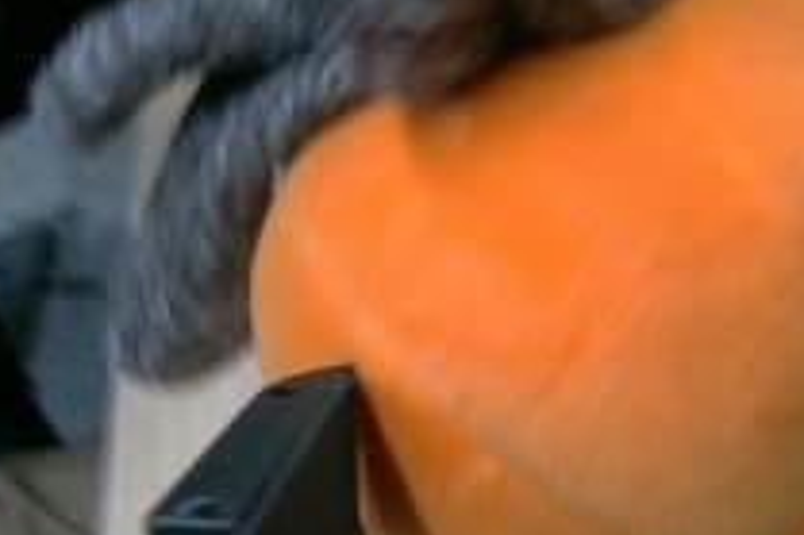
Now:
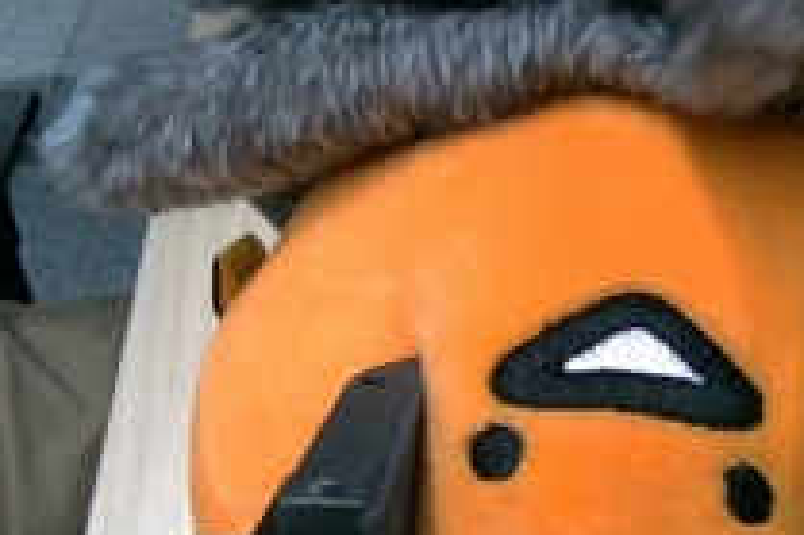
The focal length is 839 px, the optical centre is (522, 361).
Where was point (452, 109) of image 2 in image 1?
moved
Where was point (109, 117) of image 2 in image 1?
moved
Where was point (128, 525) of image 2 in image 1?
out of view
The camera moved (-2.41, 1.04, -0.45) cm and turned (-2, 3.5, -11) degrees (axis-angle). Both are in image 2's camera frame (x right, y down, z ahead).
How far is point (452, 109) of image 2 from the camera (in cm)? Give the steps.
In image 1: it moved, so can't triangulate
Depth by eye ≈ 11.6 cm
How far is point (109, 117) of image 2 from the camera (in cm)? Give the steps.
In image 1: it moved, so can't triangulate
Depth by eye ≈ 12.3 cm
